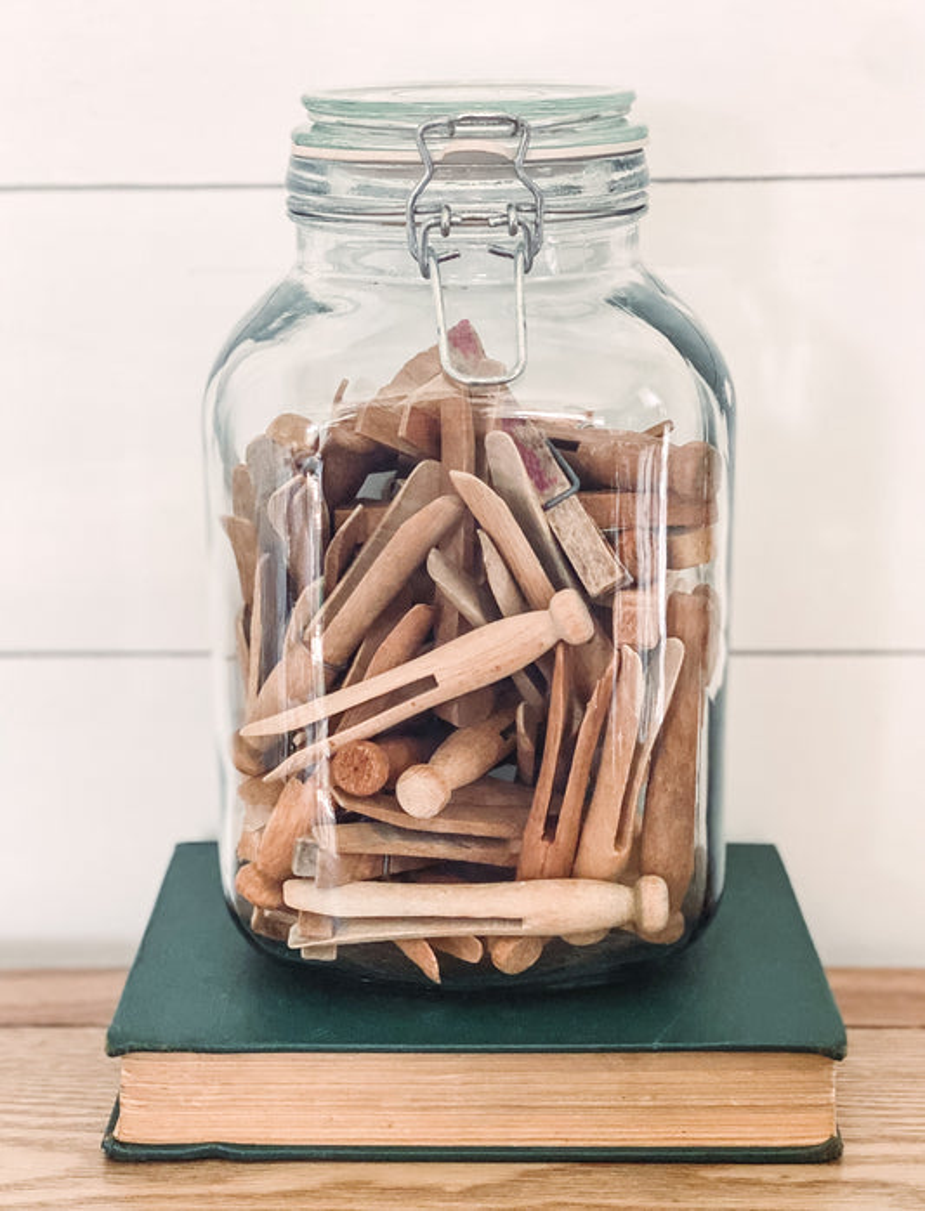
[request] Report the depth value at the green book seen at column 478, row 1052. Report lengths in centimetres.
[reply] Maybe 65.5 cm.
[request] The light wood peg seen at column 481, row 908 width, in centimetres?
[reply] Probably around 1.4 cm.
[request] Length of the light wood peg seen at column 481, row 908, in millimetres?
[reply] I'd say 107 mm.
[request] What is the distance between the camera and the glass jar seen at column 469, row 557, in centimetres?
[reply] It's 64.8 cm away.
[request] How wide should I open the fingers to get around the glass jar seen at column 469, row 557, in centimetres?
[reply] Best guess: 14.6 cm.
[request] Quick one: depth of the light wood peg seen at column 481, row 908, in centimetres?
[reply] Looks like 65.3 cm.
